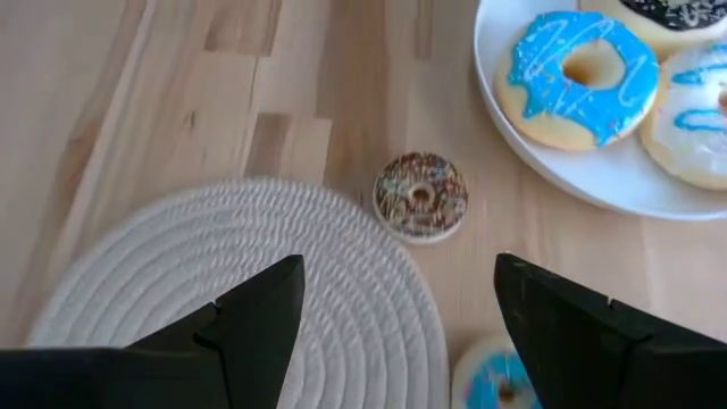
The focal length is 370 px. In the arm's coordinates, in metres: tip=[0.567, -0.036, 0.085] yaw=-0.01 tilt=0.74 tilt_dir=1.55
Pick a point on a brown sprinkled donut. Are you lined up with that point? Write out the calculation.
Brown sprinkled donut: at (420, 195)
Where the gripper would land, going straight down: (391, 302)
Gap right in the image ≈ 0.015 m
Gap up in the image ≈ 0.053 m
Image right, in the arm's axes = (cos(yaw), sin(yaw)) = (cos(-0.01), sin(-0.01)) = (1.000, -0.010)
Image up, in the arm's axes = (-sin(yaw), cos(yaw)) = (0.010, 1.000)
Move = gap right · image right + gap up · image up = 0.015 · (1.000, -0.010) + 0.053 · (0.010, 1.000) = (0.016, 0.053) m
Target = tip + move = (0.567, -0.036) + (0.016, 0.053) = (0.583, 0.017) m
Distance to move = √(0.016² + 0.053²) = 0.055 m
Lined up (within 0.02 m)? 0.055 ≥ 0.02, so no
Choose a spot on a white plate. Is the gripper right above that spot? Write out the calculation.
White plate: at (591, 181)
Where the gripper would land, going straight down: (391, 302)
Gap right in the image ≈ 0.113 m
Gap up in the image ≈ 0.066 m
Image right, in the arm's axes = (cos(yaw), sin(yaw)) = (cos(-0.01), sin(-0.01)) = (1.000, -0.010)
Image up, in the arm's axes = (-sin(yaw), cos(yaw)) = (0.010, 1.000)
Move = gap right · image right + gap up · image up = 0.113 · (1.000, -0.010) + 0.066 · (0.010, 1.000) = (0.114, 0.065) m
Target = tip + move = (0.567, -0.036) + (0.114, 0.065) = (0.681, 0.029) m
Distance to move = √(0.114² + 0.065²) = 0.131 m
Lined up (within 0.02 m)? 0.131 ≥ 0.02, so no
